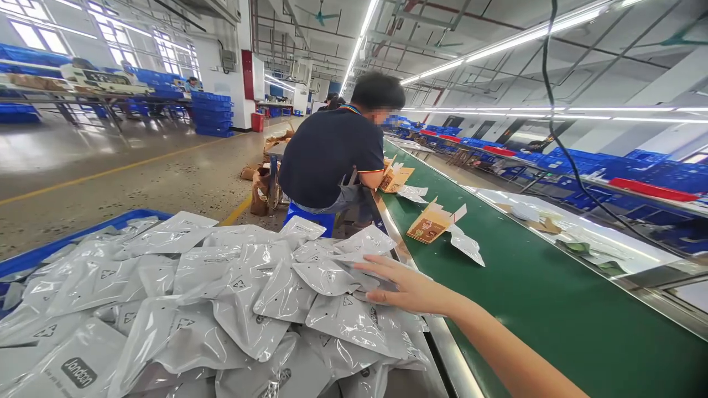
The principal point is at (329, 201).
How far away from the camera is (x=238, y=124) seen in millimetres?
4357

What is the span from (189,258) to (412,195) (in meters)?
0.812

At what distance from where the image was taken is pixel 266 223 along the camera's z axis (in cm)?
150.7

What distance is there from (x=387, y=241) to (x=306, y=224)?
21.7 centimetres

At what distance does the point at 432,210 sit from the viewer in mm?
508

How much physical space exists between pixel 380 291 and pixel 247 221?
1490mm

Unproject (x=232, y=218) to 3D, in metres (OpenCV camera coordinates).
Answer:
(-0.846, 0.200, 1.525)

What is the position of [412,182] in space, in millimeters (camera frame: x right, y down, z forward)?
(532, -161, 1128)

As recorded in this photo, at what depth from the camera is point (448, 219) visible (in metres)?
0.481

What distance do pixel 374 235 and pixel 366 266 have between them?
19.6cm

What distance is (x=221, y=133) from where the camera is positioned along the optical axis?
3935 millimetres

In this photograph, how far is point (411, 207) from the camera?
0.771 meters

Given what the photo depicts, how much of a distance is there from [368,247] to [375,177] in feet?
1.568

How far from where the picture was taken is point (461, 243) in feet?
1.709

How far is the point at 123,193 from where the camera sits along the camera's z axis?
5.450 ft

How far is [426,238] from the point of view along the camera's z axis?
520mm

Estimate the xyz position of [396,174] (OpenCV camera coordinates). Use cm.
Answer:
(28.9, -15.9, 76.1)
